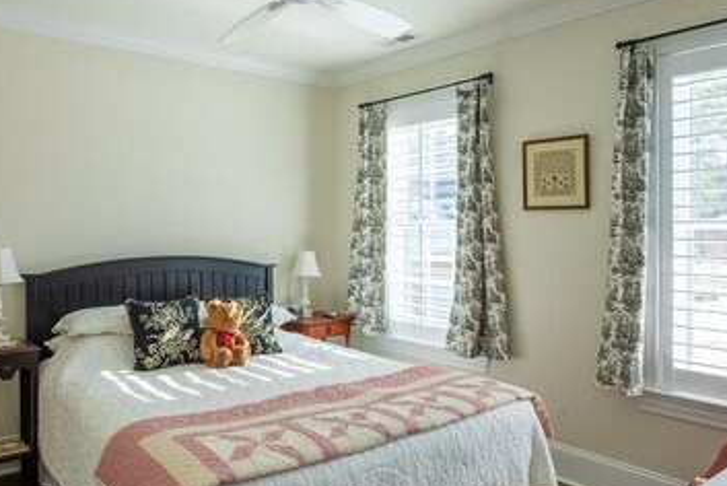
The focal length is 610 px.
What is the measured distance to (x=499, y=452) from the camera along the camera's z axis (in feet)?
8.11

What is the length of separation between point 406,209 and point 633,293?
69.7 inches

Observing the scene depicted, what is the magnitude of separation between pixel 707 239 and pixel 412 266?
1.93m

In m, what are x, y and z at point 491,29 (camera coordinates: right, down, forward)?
(0.77, -1.31, 3.80)

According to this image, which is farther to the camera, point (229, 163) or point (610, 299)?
point (229, 163)

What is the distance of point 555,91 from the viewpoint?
3.53 metres

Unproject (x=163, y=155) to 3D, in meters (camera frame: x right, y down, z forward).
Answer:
(-1.35, -0.59, 4.03)

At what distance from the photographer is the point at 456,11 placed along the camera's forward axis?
356cm

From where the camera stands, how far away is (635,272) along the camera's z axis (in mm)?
3084

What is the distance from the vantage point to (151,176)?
3971mm

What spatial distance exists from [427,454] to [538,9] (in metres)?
2.58

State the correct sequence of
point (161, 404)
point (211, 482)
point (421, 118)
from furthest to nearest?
point (421, 118) → point (161, 404) → point (211, 482)

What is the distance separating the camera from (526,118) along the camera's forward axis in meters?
3.67

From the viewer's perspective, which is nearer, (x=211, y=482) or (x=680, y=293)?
(x=211, y=482)

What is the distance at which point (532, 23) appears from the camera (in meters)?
3.60

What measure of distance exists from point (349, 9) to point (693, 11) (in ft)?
5.53

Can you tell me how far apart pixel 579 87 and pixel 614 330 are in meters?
1.33

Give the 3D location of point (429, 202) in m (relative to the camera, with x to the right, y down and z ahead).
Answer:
(0.45, -0.28, 4.27)

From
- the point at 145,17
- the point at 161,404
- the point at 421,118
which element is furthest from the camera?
the point at 421,118

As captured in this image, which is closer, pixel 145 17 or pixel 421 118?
pixel 145 17

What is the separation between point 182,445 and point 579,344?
2300 mm

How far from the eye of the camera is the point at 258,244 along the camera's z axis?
454 centimetres

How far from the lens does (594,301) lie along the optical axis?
11.0ft
